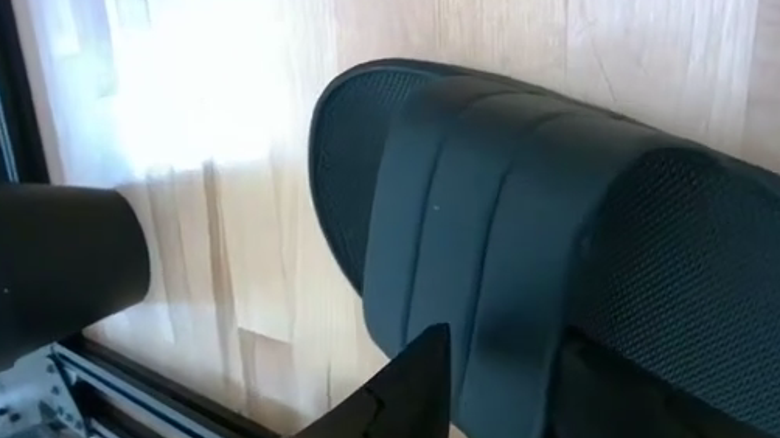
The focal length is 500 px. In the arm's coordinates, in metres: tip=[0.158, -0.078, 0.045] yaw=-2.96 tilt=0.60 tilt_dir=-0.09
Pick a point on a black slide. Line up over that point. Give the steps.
Black slide: pixel (532, 222)
Spot straight below the gripper: (487, 345)
Error right in the picture ≈ 0.011 m
Error up in the picture ≈ 0.028 m
Picture right, in the arm's axes = (cos(yaw), sin(yaw)) = (cos(-2.96), sin(-2.96)) = (-0.984, -0.181)
Picture up, in the arm's axes = (-sin(yaw), cos(yaw)) = (0.181, -0.984)
Move = error right × picture right + error up × picture up = 0.011 × (-0.984, -0.181) + 0.028 × (0.181, -0.984) = (-0.006, -0.030) m
Goal = tip + move = (0.158, -0.078) + (-0.006, -0.030) = (0.152, -0.108) m
Length of the move = √((-0.006)² + (-0.030)²) = 0.031 m
Lined up to begin with (within 0.02 m)? 0.031 ≥ 0.02, so no
